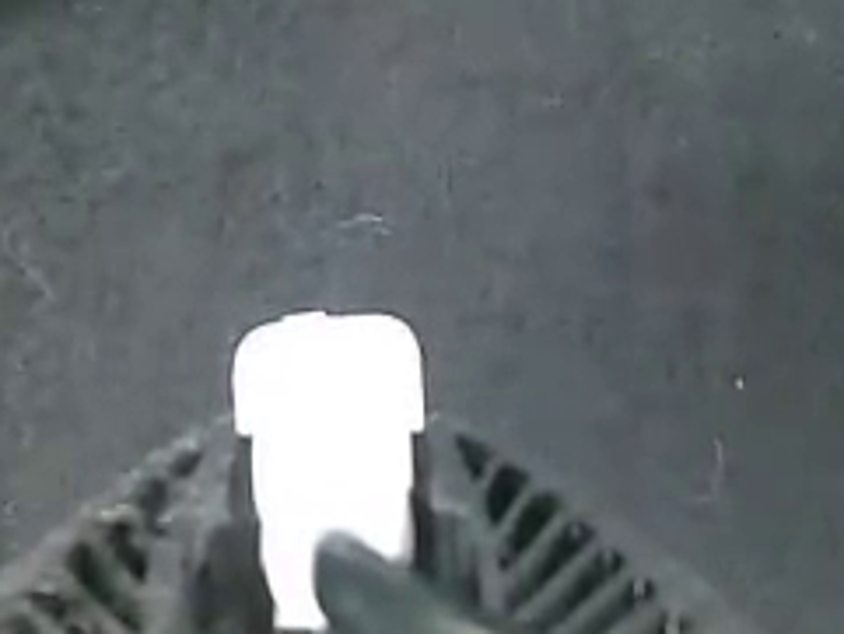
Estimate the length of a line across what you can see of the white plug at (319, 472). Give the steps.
True size ≈ 1.2 cm
Edge pixels: (253, 472), (411, 472)
Size in pixels = 411 − 253 = 158 px
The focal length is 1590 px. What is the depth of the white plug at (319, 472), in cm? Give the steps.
Distance from the camera = focal length × true size ÷ size in pixels = 1590 × 1.2 ÷ 158 = 12.1 cm
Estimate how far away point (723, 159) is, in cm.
22.4
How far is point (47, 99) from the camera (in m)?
0.216
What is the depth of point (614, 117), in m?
0.223
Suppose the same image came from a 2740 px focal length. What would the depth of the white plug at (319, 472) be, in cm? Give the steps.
Distance from the camera = focal length × true size ÷ size in pixels = 2740 × 1.2 ÷ 158 = 20.8 cm
